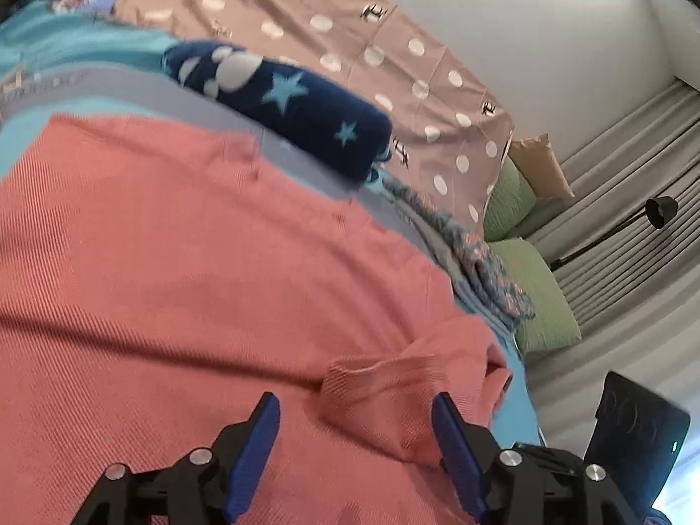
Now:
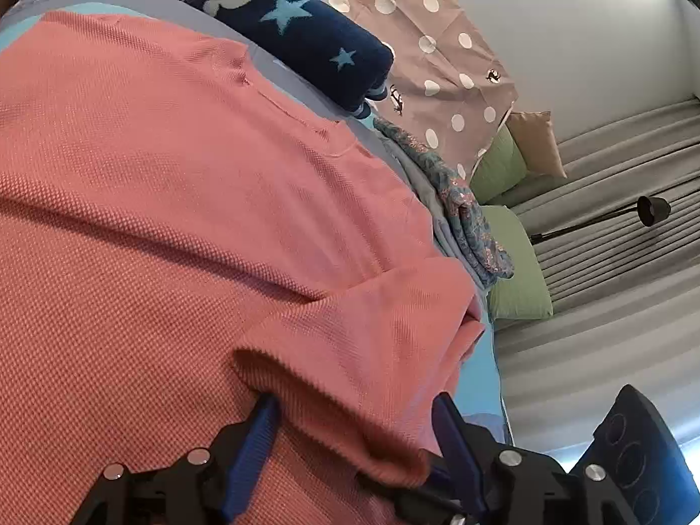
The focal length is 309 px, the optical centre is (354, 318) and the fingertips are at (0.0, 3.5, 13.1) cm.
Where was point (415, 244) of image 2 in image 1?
[437, 310]
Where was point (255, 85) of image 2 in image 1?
[269, 181]
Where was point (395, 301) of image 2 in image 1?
[423, 368]
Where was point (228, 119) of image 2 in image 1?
[248, 222]
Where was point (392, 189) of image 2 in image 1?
[410, 258]
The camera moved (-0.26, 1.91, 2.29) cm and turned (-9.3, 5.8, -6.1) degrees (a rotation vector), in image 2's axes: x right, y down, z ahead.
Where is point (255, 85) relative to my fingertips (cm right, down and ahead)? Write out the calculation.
In image 1: (269, 181)
Lens distortion: too large to triangulate
Depth ≈ 17.0 cm
Right of the camera ≈ -7.2 cm
Down from the camera ≈ -17.1 cm
From the fingertips = (right, down, depth) - fingertips = (-7.2, -17.1, 17.0) - (0.0, 3.5, 13.1) = (-7.2, -20.6, 3.9) cm
Would the fingertips close on that exact spot? no
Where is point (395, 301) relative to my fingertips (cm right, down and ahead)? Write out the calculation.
In image 1: (423, 368)
Lens distortion: too large to triangulate
Depth ≈ 20.1 cm
Right of the camera = (x - centre x) · depth / focal length = (395 - 354) · 20.1 / 309 = 2.7 cm
Down from the camera = (y - centre y) · depth / focal length = (301 - 318) · 20.1 / 309 = -1.1 cm
From the fingertips = (right, down, depth) - fingertips = (2.7, -1.1, 20.1) - (0.0, 3.5, 13.1) = (2.7, -4.6, 7.0) cm
Would the fingertips close on that exact spot? no
